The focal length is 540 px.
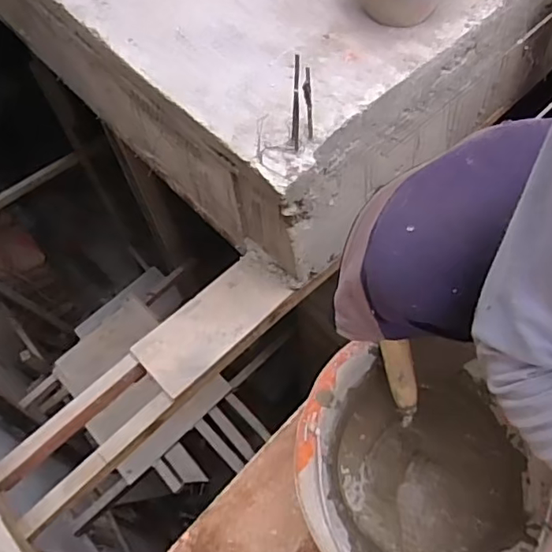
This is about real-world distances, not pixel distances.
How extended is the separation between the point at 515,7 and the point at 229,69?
0.664 metres

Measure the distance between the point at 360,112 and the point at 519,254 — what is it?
0.774 meters

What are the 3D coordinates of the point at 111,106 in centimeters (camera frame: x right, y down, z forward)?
(-44.0, -46.2, 145.2)

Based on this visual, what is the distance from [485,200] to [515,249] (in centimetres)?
7.5

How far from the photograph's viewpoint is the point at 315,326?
2424 mm

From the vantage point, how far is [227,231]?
1351mm

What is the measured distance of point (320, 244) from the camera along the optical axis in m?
1.204

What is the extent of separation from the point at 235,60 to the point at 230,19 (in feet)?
0.399

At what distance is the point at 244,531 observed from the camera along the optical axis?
673 mm

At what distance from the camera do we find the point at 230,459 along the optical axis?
2268 millimetres

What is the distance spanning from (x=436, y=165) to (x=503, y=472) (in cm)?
38.4

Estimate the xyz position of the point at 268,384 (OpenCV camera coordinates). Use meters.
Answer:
(-0.025, 0.449, 2.396)

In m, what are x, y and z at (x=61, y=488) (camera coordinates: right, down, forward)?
(-0.398, 0.389, 1.091)

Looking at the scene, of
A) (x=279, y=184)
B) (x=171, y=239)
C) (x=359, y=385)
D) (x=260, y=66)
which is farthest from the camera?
(x=171, y=239)

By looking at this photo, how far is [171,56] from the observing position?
112.5cm

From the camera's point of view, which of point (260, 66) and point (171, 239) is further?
point (171, 239)

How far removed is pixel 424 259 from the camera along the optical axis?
0.358 m

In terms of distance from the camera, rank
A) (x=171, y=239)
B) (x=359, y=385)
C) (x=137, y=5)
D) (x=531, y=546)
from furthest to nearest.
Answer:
1. (x=171, y=239)
2. (x=137, y=5)
3. (x=359, y=385)
4. (x=531, y=546)

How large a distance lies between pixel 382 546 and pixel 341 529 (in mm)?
73

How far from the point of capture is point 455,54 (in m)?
1.121

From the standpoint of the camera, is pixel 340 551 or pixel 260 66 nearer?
pixel 340 551

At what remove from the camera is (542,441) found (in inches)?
11.91

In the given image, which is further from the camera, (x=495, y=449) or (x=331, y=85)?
(x=331, y=85)
